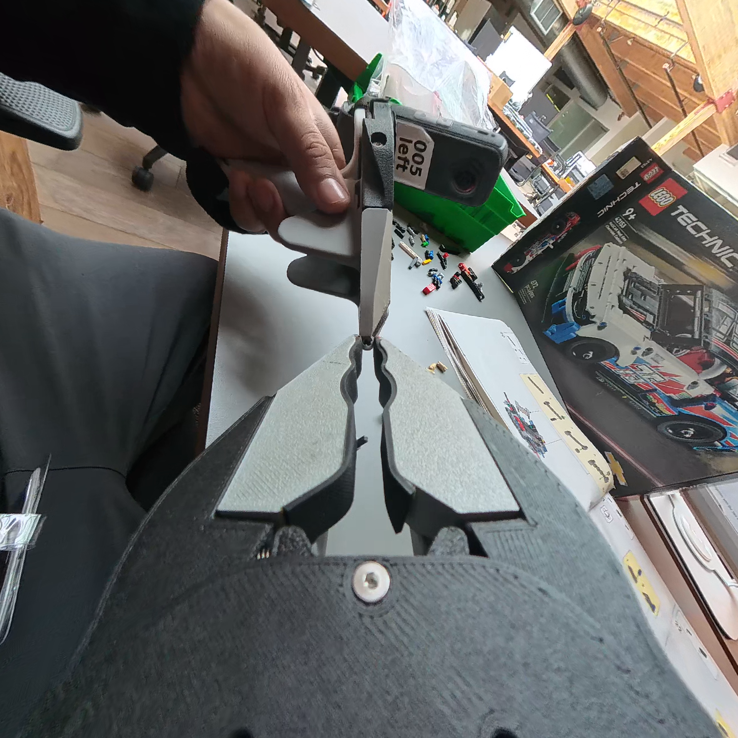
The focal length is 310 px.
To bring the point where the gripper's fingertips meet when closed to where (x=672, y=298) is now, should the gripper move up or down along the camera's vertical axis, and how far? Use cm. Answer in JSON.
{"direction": "up", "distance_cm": 7.8}

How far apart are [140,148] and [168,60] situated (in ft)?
4.911

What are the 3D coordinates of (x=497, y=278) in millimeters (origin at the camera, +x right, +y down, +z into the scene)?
(248, -174, 599)

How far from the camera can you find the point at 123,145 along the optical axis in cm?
117.0

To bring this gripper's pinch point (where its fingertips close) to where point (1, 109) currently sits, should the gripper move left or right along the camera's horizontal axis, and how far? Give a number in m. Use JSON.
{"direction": "left", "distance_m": 0.235}

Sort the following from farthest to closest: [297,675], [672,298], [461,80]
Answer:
1. [461,80]
2. [672,298]
3. [297,675]

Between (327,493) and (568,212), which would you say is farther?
(568,212)

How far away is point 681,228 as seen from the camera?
0.411 metres

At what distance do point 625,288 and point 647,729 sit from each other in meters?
0.556

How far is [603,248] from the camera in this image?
0.487 m

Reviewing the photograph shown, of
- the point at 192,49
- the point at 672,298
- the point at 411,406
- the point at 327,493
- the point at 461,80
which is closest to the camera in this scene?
the point at 327,493

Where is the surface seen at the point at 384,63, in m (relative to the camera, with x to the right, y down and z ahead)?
(0.021, -0.429, 0.435)

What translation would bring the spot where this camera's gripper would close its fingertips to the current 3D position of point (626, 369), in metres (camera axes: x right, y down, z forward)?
(0.351, 0.015, 0.269)

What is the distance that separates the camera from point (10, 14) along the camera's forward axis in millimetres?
142

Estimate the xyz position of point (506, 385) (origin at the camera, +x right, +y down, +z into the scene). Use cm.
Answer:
(17.2, 2.1, 38.7)

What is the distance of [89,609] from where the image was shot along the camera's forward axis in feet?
0.625

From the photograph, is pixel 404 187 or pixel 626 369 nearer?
pixel 626 369

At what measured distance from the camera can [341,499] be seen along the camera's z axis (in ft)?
0.236

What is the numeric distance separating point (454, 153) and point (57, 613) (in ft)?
1.243

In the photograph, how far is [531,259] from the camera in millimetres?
572

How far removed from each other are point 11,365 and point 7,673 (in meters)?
0.182

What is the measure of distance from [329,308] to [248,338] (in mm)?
86

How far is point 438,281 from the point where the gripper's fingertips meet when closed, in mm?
303

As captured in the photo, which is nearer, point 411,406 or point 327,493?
point 327,493

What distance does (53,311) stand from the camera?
25.4 cm

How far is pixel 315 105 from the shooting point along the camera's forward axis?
0.179m

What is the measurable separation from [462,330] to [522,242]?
0.991 ft
